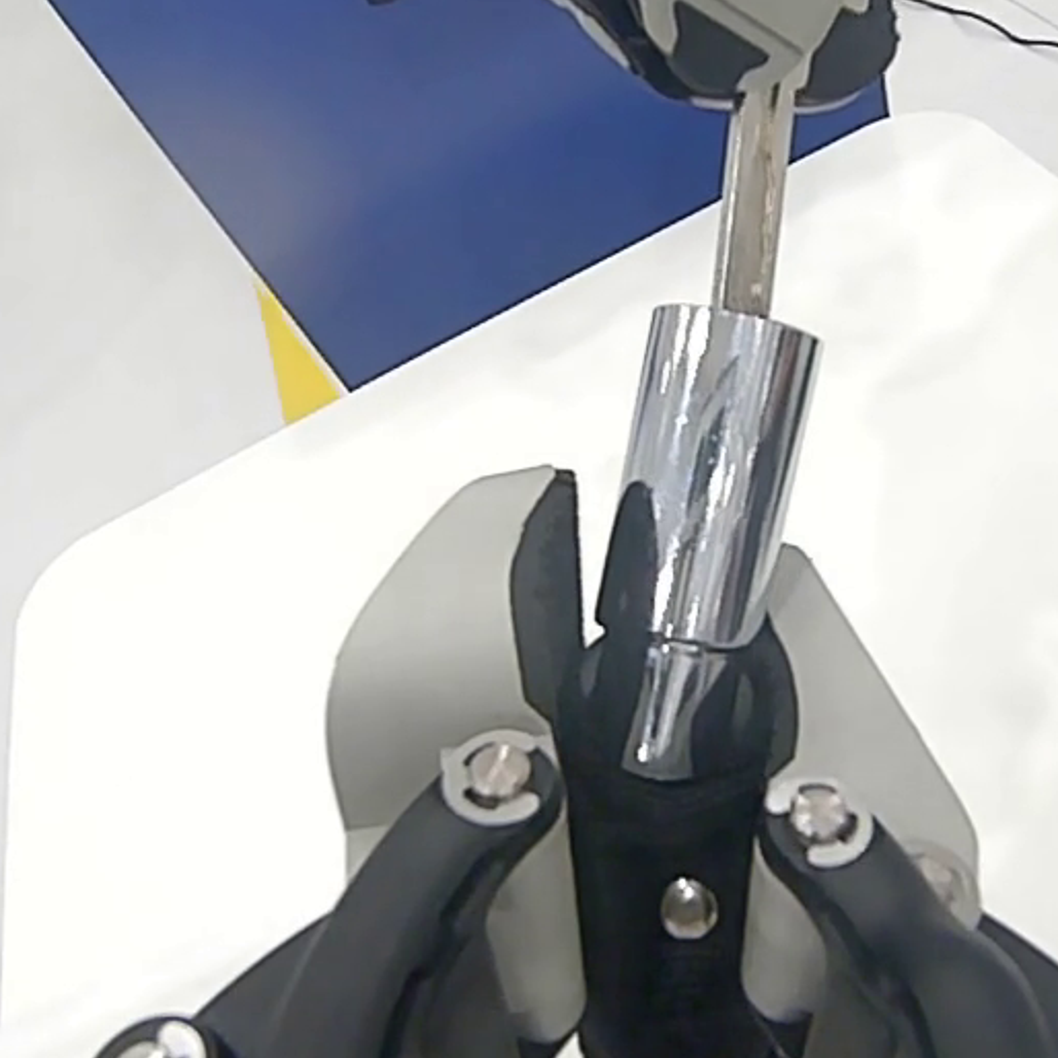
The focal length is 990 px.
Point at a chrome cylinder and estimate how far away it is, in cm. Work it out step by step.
Location: (727, 381)
Opposite edges: (650, 776), (739, 313)
Size in pixels = √((739 - 650)² + (776 - 313)²) = 471 px
True size ≈ 5.0 cm
Distance from the camera = focal length · true size / size in pixels = 990 · 5.0 / 471 = 10.5 cm
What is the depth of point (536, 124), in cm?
55.5
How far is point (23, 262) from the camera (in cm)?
212.4
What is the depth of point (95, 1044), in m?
0.34
